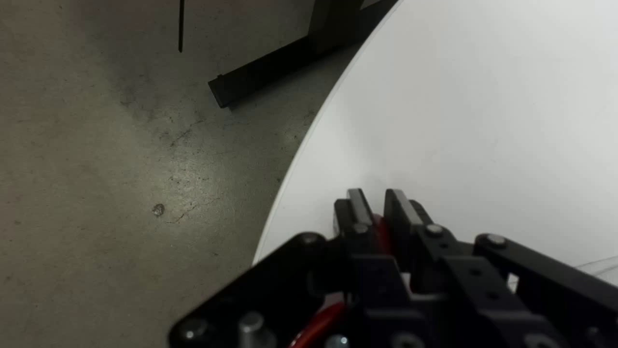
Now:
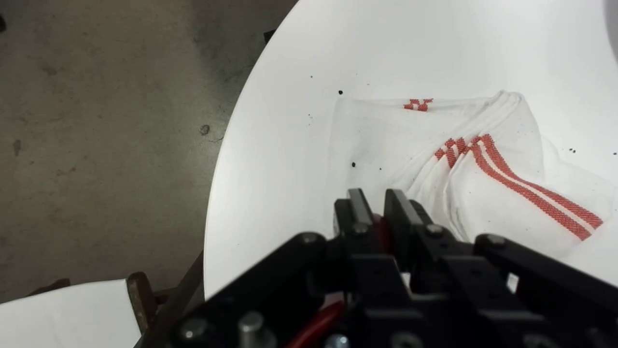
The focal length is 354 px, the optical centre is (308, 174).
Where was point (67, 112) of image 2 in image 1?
out of view
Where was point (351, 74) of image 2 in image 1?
hidden
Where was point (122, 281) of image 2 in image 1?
out of view
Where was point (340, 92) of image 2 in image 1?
hidden
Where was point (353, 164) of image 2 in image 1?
out of view
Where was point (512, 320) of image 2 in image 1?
on the gripper
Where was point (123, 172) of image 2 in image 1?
[65, 285]
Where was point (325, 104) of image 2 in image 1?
hidden
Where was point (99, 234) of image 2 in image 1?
out of view
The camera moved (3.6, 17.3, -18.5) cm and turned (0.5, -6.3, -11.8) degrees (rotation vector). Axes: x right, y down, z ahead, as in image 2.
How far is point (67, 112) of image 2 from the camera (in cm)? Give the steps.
Same point in image 1: out of view, so can't triangulate
Estimated depth ≈ 114.2 cm
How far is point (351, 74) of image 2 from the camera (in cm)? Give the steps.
Same point in image 1: hidden, so can't triangulate
Estimated depth ≈ 38.5 cm
